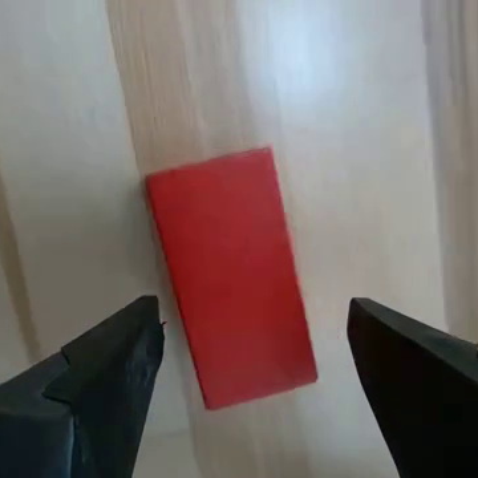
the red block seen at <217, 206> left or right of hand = left
